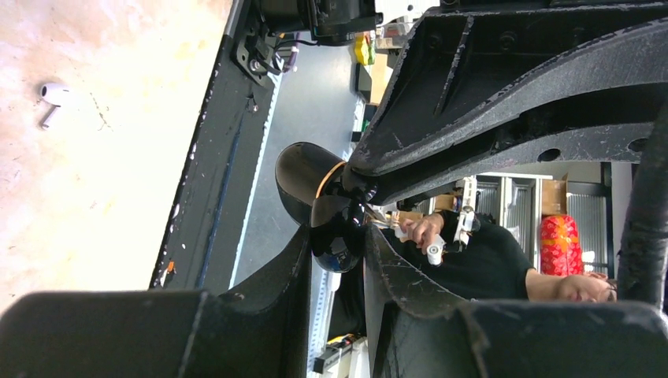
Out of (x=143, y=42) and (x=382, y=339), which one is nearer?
(x=382, y=339)

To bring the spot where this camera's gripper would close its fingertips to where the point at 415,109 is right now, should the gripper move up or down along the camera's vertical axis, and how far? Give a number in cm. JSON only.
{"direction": "up", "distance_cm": 5.1}

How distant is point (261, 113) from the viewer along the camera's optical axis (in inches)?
18.35

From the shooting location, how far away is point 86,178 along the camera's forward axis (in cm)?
25.1

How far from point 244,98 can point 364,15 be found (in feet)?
0.579

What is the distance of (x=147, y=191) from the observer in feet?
1.004

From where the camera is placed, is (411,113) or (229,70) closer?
(411,113)

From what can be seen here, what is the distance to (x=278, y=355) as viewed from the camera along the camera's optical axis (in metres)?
0.060

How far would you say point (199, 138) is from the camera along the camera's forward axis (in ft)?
1.187

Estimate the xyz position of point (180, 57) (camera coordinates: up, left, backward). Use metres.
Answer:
(0.129, 0.155, -0.329)

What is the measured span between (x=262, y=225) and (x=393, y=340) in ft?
1.453

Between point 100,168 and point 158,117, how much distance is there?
73 mm

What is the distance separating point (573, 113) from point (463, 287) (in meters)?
0.982

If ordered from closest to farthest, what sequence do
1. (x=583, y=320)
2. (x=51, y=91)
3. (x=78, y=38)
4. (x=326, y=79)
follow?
1. (x=583, y=320)
2. (x=51, y=91)
3. (x=78, y=38)
4. (x=326, y=79)

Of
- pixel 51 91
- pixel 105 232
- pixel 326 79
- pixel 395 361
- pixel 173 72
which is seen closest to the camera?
pixel 395 361

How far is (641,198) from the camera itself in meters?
0.079

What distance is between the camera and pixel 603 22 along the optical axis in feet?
0.389

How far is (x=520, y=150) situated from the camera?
0.135m

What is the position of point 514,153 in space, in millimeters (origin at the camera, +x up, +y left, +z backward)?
(14, -71, -136)

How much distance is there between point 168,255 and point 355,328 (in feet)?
2.781

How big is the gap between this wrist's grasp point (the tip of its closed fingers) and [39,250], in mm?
217

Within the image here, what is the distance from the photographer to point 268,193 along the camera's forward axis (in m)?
0.500

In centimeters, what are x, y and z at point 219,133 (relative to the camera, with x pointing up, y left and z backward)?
(6.4, 13.8, -39.0)

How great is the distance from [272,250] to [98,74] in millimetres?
337

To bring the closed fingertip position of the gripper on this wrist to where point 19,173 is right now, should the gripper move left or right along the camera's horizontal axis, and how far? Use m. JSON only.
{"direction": "left", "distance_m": 0.202}

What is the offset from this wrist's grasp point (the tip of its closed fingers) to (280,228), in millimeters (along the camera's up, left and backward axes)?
(-44, 95, -396)

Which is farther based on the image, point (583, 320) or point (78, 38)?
point (78, 38)
